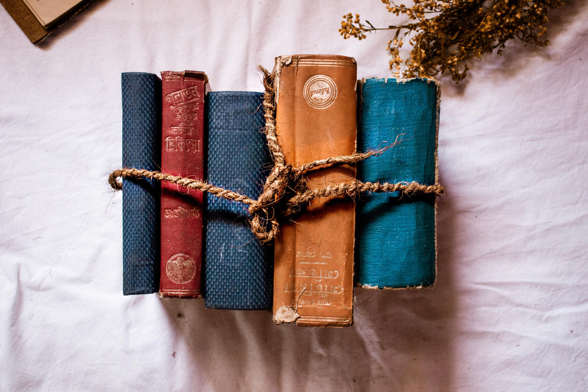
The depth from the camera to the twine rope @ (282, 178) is 36.4 cm.
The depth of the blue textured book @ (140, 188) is 38.4 cm.
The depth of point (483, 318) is 48.5 cm.
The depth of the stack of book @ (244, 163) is 38.2 cm.
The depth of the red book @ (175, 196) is 38.4 cm.
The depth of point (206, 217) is 39.0 cm.
